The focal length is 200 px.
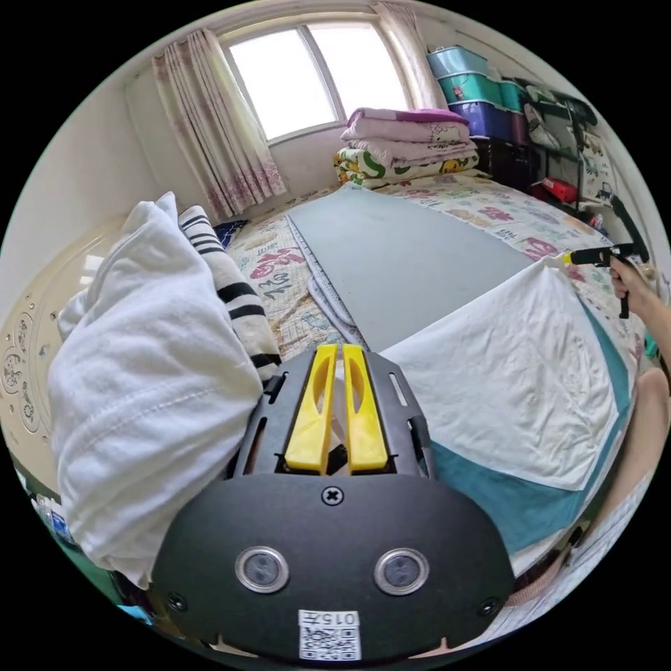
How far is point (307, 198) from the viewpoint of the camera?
1547 millimetres

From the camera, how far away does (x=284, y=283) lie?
2.011 feet

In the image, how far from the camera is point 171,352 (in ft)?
0.20

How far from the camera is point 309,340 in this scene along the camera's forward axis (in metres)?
0.43

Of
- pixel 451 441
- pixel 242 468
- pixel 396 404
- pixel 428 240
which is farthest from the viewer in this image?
pixel 428 240

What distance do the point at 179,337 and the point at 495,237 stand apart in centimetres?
75.5

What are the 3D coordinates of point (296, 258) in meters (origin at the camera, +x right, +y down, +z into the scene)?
(-0.156, -0.317, 0.700)

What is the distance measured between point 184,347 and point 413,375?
29.2cm

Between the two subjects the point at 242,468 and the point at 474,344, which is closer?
the point at 242,468

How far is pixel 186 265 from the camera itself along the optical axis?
0.320 ft

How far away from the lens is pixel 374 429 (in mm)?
71

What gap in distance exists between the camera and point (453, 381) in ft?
0.87

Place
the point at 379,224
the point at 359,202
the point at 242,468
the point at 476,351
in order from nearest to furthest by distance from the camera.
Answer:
the point at 242,468, the point at 476,351, the point at 379,224, the point at 359,202

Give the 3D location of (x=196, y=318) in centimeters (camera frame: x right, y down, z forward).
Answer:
(-6.5, -1.1, 7.7)

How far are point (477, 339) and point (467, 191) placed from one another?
1.20 meters

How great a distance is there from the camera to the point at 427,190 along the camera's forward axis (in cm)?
92.5

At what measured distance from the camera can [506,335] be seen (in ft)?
0.90

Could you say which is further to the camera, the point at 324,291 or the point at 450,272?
the point at 324,291

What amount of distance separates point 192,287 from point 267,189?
7.040ft

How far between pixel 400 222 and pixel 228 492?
0.82m

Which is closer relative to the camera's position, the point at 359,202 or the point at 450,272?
the point at 450,272

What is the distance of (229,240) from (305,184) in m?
1.05

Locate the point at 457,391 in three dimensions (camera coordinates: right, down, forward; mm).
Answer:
(178, 73, 253)
